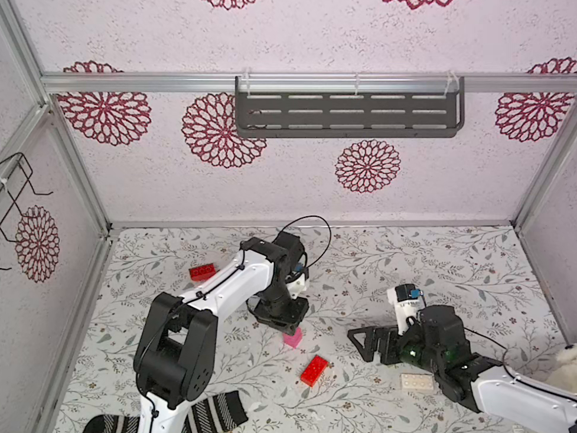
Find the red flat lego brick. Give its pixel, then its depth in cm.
(318, 366), 94.6 cm
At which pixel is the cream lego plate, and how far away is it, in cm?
(407, 381), 92.4 cm
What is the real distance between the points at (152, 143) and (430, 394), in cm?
86.8
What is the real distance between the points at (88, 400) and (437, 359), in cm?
70.5
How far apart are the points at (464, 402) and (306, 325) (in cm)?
43.4
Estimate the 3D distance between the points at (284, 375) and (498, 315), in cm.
53.1
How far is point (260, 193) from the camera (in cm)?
120.4
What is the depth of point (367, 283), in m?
1.116
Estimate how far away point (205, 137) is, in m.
1.075
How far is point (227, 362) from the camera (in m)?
0.972
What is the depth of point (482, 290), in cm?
109.7
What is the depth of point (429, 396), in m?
0.920
